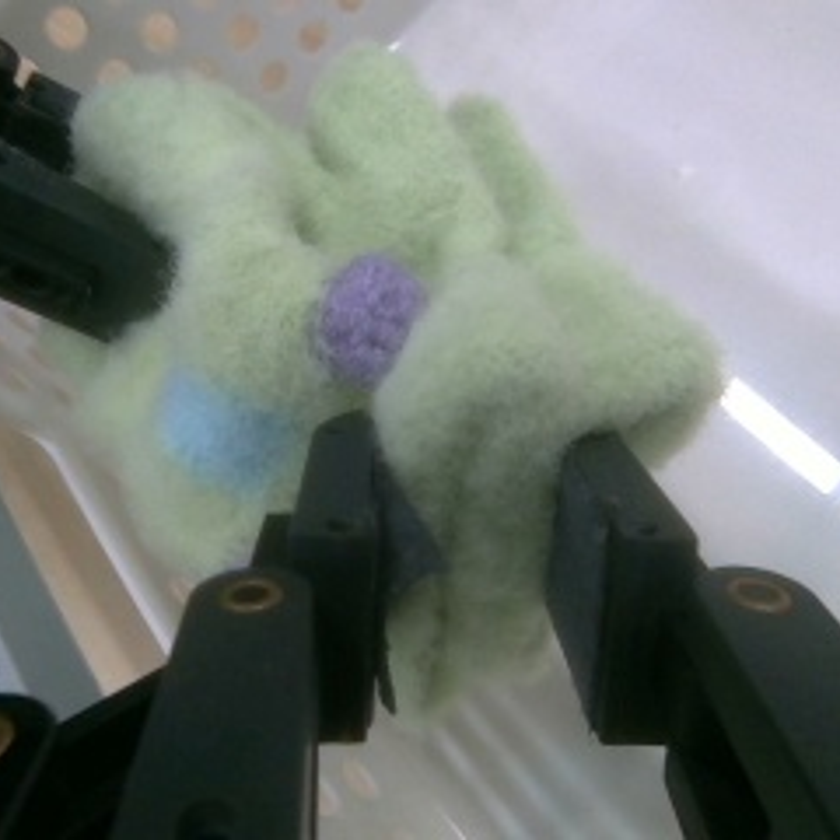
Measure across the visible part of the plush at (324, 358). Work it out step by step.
Physical size ≈ 8.9 cm
Edge pixels: (182, 568), (498, 105)
Apparent size = √((498 − 182)² + (568 − 105)²) = 561 px
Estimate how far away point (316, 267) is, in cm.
9.3
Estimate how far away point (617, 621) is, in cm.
7.2
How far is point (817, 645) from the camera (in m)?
0.060
